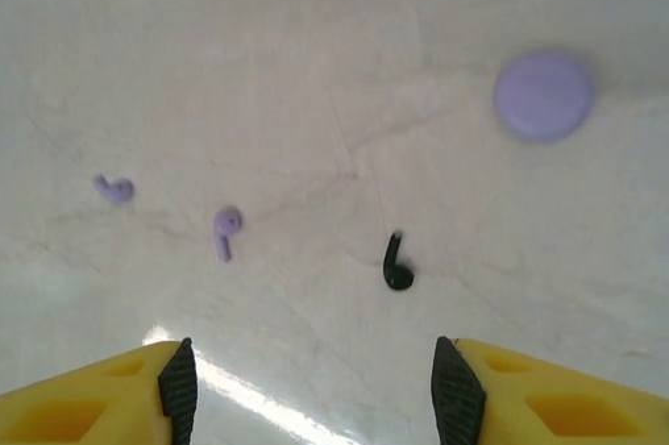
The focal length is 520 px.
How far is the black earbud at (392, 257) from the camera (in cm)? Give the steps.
Physical size ~ 2.8 cm
Opposite edges: (388, 241), (402, 288)
Size in the image = sqrt((402 - 388)**2 + (288 - 241)**2) = 49 px
Depth = focal length * physical size / size in the image = 520 * 2.8 / 49 = 29.7 cm
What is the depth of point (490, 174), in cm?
29.5
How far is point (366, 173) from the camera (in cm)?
31.6
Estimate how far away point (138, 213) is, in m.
0.361
